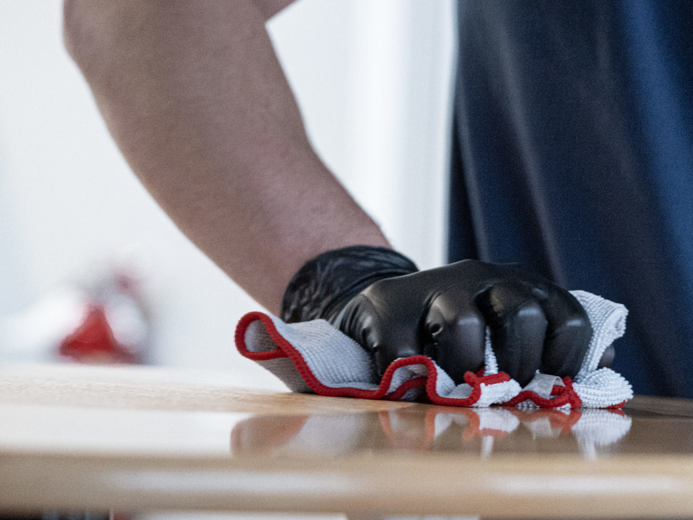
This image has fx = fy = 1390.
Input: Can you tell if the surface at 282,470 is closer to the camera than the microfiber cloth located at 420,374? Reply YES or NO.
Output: YES
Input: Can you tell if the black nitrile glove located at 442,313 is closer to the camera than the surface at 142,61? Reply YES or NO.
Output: YES
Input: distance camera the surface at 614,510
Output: 46.0 cm
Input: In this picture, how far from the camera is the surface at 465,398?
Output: 63.0 cm
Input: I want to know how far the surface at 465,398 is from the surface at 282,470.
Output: 19.9 cm
